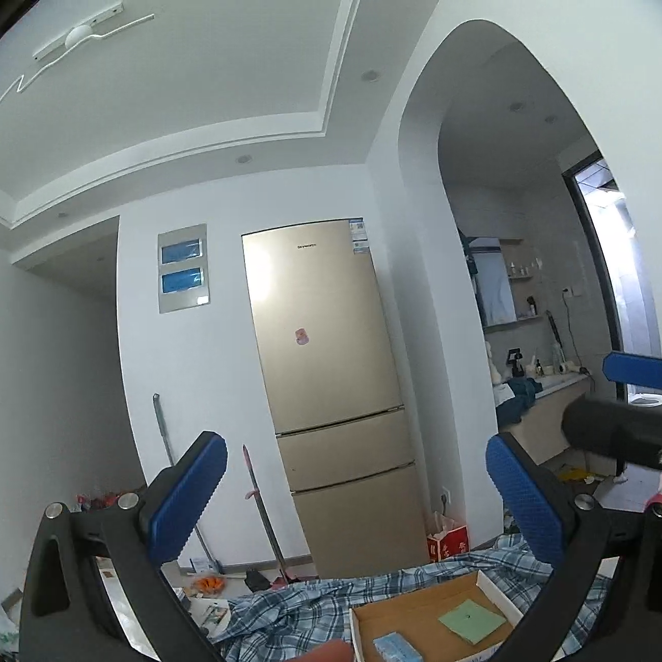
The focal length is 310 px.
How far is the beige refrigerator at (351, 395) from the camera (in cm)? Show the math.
True size ≈ 51.0 cm
Edges: (271, 413), (398, 385)
Apparent size = √((398 - 271)² + (413 - 385)²) = 130 px
Depth = focal length · true size / apparent size = 310 · 51.0 / 130 = 121.6 cm
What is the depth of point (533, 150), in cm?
156.8
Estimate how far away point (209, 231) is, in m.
1.640
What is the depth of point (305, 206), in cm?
177.5
